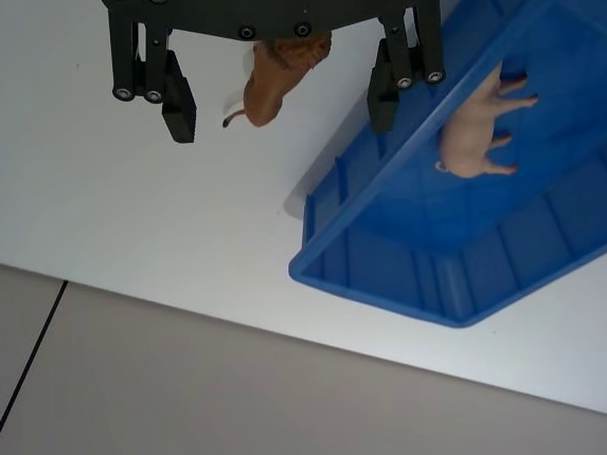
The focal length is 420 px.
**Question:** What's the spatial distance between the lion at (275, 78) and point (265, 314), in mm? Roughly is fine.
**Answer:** 358

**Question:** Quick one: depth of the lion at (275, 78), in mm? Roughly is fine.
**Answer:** 213

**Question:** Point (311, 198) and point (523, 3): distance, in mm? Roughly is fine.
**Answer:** 206

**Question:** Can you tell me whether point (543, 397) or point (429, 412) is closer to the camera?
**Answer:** point (429, 412)

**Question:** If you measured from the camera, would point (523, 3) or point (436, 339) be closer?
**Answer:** point (523, 3)

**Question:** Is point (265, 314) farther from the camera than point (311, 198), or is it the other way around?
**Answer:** point (265, 314)

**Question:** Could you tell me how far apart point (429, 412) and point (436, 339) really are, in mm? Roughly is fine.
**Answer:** 127

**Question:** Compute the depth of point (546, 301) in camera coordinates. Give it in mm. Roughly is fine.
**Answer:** 471

